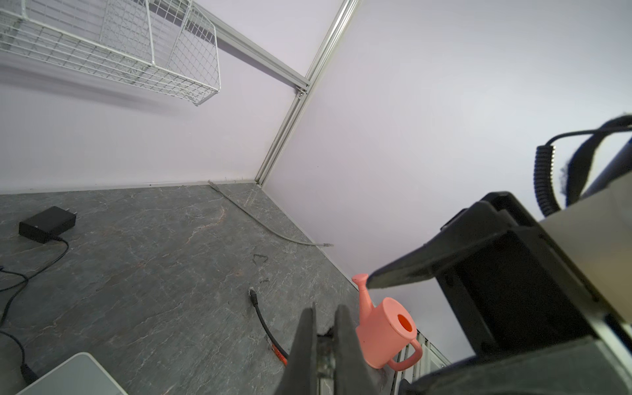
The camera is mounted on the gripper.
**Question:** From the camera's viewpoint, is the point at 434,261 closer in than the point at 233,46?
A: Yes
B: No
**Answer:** A

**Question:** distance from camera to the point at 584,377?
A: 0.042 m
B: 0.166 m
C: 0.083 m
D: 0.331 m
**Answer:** C

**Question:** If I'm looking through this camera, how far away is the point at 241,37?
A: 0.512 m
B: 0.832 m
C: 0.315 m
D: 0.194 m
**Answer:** A

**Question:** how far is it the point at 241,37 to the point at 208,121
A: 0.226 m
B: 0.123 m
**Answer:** A

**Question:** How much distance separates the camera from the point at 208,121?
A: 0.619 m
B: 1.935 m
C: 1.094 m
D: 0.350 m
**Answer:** A

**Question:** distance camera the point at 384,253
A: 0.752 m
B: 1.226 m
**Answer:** A

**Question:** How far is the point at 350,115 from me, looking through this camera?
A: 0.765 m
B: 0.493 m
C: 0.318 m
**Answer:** A

